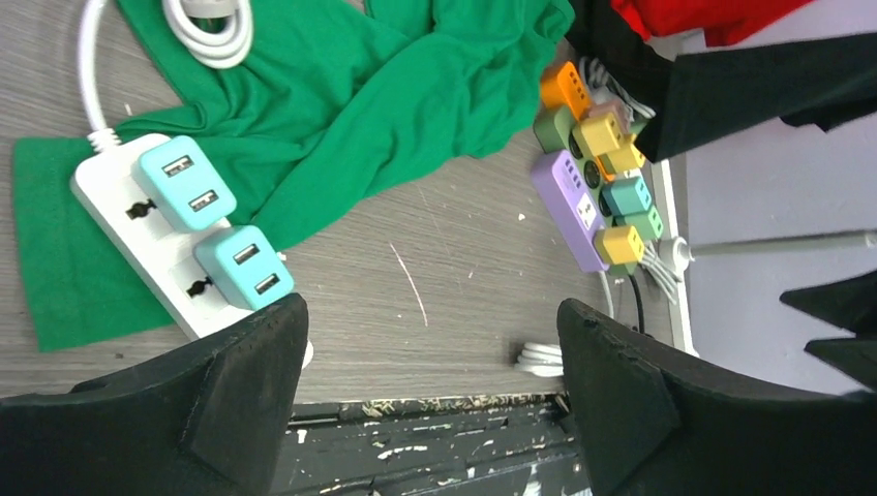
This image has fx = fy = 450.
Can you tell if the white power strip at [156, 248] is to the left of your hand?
yep
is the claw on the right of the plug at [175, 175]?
yep
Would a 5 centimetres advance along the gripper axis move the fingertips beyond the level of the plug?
nope
